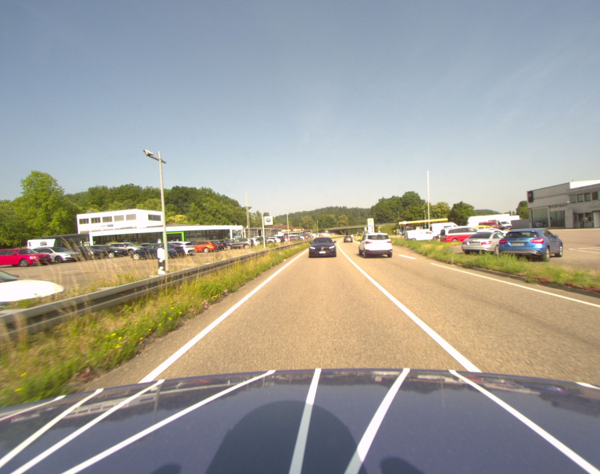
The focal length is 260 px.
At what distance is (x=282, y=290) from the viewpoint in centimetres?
821

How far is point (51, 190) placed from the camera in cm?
7039

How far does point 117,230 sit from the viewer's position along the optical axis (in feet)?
187

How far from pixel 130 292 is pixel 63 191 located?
88.5 m

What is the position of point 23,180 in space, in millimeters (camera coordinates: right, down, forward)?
(-64592, -13256, 66660)

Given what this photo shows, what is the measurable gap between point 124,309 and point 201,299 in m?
1.75

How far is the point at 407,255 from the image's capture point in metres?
18.5

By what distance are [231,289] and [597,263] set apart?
15.4 metres

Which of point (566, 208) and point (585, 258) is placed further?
point (566, 208)

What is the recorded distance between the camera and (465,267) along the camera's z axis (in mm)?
10608

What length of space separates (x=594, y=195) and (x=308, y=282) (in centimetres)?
5832

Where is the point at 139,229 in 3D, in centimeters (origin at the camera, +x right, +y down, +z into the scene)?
(-3303, -154, 5702)

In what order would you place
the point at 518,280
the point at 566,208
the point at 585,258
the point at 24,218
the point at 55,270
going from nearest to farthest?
1. the point at 518,280
2. the point at 585,258
3. the point at 55,270
4. the point at 566,208
5. the point at 24,218

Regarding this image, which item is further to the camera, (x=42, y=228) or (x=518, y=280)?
(x=42, y=228)

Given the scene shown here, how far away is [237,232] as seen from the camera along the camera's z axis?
69.7 meters

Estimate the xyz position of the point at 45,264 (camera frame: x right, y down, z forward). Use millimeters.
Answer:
(-22035, 2408, 24564)

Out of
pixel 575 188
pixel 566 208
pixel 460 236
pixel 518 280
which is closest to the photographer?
pixel 518 280

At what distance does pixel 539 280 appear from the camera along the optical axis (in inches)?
274

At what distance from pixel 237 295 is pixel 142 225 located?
72980 mm

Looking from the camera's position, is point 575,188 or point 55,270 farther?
point 575,188

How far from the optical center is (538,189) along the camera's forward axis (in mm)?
52668

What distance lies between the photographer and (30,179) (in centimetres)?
6657

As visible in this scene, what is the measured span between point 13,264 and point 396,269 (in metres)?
29.9
